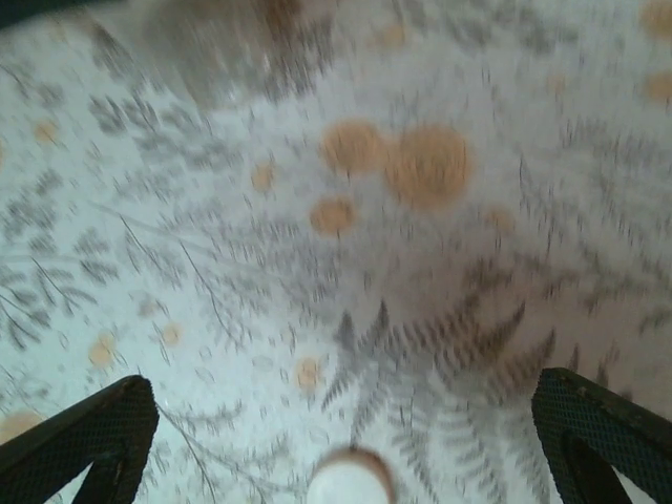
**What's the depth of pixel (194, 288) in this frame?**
220 mm

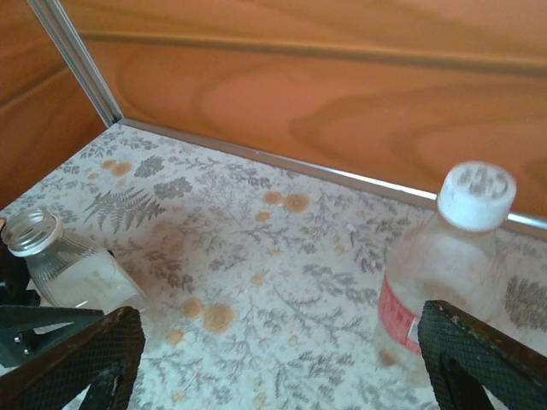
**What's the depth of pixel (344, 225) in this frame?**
468 mm

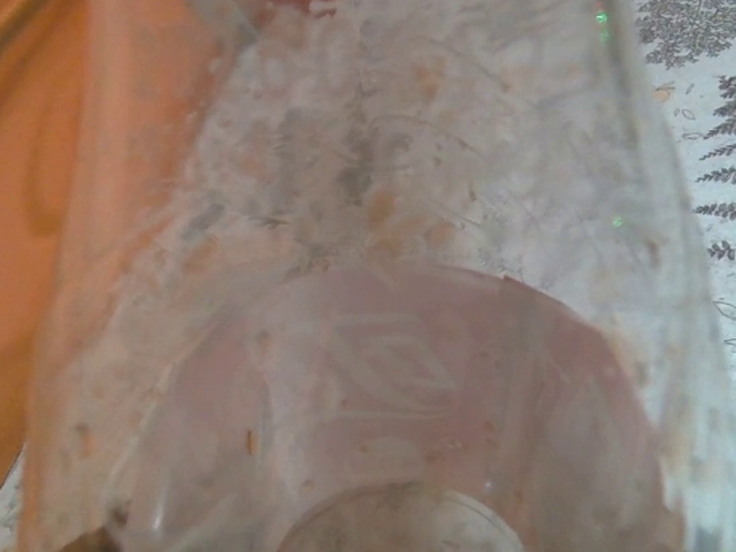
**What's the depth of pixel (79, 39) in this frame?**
575 mm

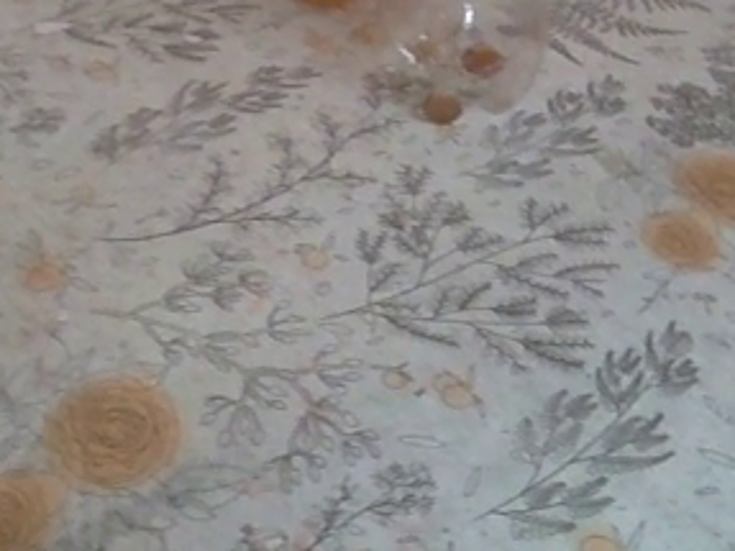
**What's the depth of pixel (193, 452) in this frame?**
298 mm

